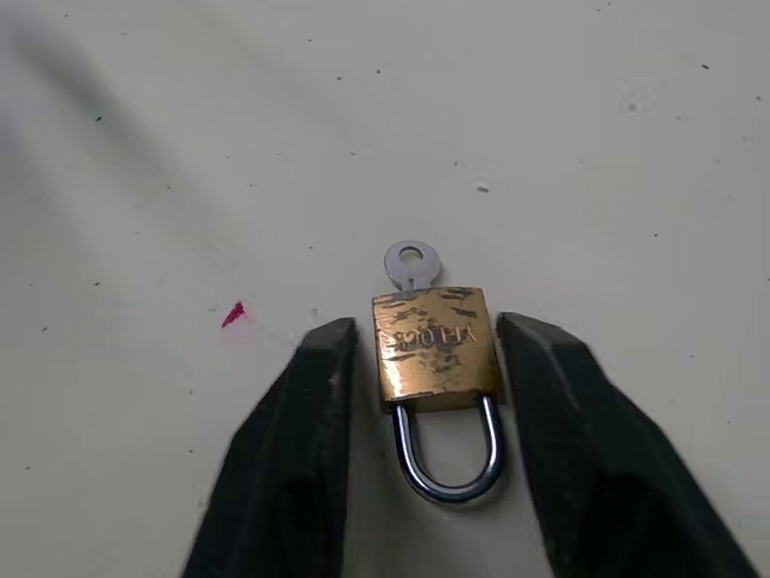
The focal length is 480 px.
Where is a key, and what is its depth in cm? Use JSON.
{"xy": [409, 264], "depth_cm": 11.5}
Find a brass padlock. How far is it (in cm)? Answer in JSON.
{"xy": [433, 343], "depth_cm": 9.8}
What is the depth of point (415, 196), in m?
0.127
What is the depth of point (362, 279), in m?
0.115
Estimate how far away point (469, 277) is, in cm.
11.5
